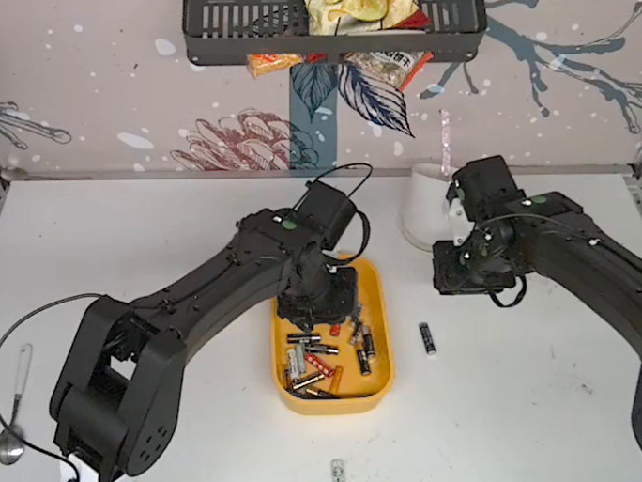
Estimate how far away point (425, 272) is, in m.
1.100
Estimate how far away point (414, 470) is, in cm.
88.9
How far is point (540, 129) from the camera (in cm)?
123.7
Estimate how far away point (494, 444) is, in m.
0.911
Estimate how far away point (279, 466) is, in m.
0.914
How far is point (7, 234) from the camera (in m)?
1.173
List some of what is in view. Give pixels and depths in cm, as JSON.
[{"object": "black wire basket", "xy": [250, 18], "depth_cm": 108.4}]
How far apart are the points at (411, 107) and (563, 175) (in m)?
0.312
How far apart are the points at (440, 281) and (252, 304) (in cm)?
30.8
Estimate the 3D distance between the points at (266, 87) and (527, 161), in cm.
50.7
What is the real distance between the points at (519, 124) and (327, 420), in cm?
65.7
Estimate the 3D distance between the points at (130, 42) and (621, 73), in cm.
82.2
